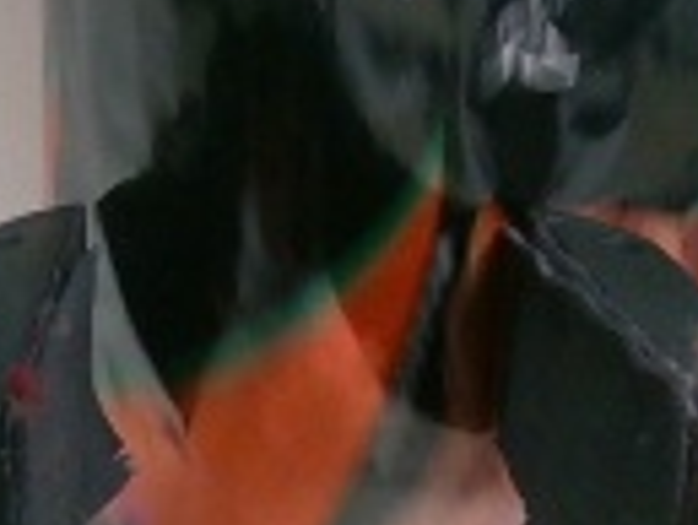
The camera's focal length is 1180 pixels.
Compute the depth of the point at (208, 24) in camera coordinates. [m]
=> Somewhere near 0.09 m.
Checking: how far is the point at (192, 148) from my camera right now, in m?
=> 0.10 m.
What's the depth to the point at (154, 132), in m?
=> It's roughly 0.10 m from the lens.
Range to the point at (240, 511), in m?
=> 0.11 m, roughly.
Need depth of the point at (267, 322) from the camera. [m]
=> 0.11 m.
